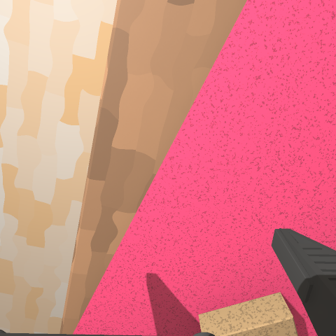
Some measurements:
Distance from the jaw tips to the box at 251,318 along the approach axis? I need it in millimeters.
approximately 48 mm
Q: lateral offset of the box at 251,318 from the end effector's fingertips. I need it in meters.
right by 0.071 m
